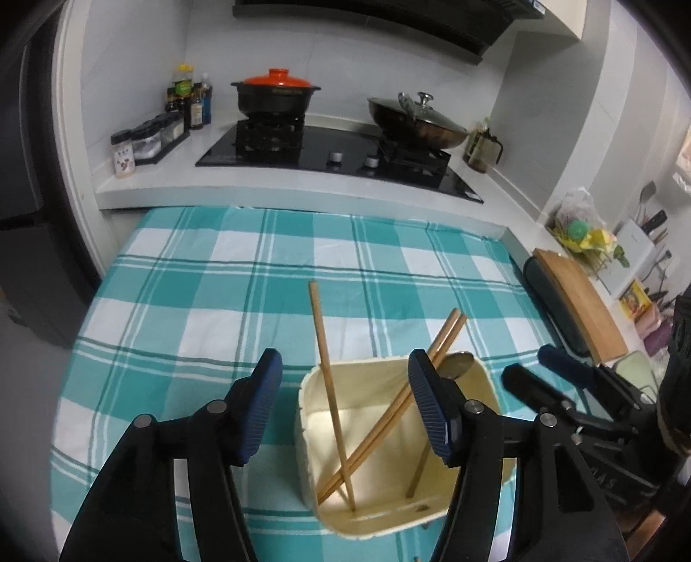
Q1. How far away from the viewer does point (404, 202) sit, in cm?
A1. 53.3

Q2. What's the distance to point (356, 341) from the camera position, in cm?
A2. 34.5

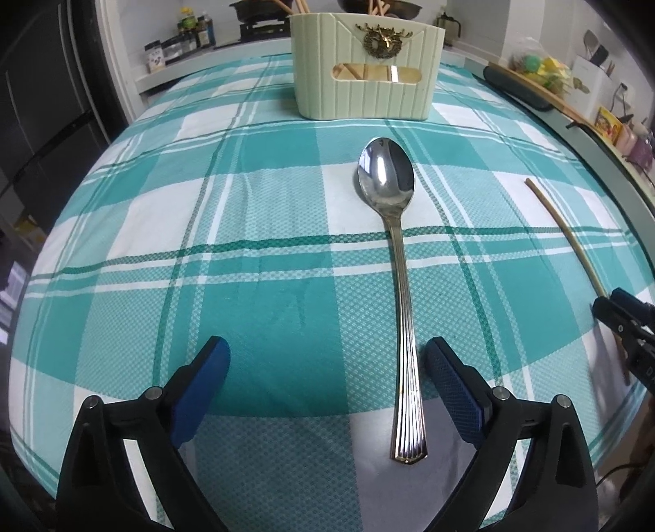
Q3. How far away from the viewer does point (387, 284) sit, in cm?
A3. 13.0

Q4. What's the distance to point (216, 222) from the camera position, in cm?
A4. 15.6

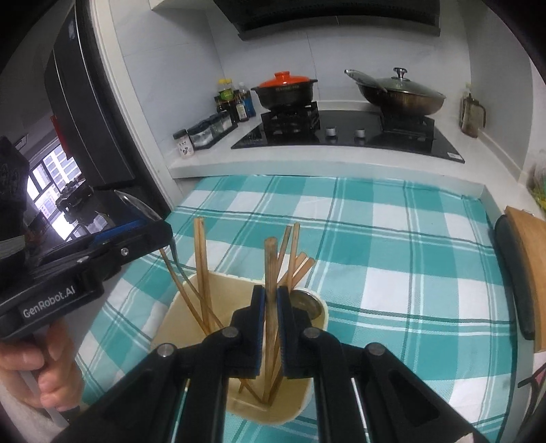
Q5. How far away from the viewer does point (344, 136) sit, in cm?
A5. 55.4

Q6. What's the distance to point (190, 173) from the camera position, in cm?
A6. 68.0

